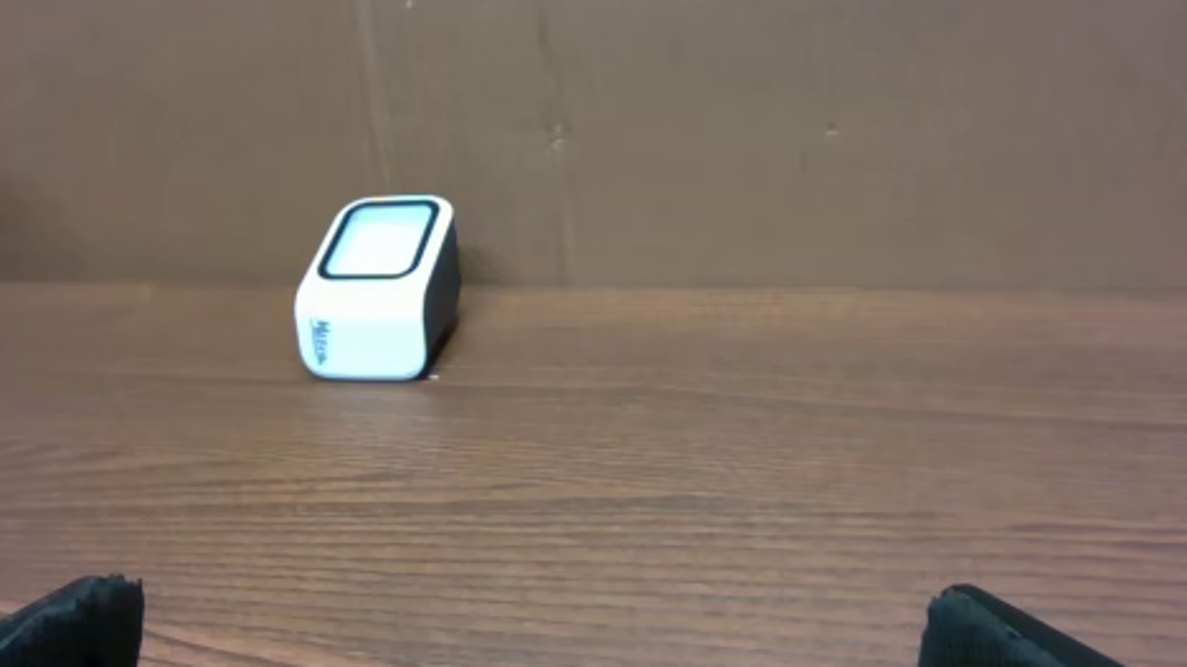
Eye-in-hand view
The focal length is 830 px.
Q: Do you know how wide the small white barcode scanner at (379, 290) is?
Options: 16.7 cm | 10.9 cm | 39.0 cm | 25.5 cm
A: 10.9 cm
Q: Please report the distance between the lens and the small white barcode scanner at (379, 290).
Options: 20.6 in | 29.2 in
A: 20.6 in
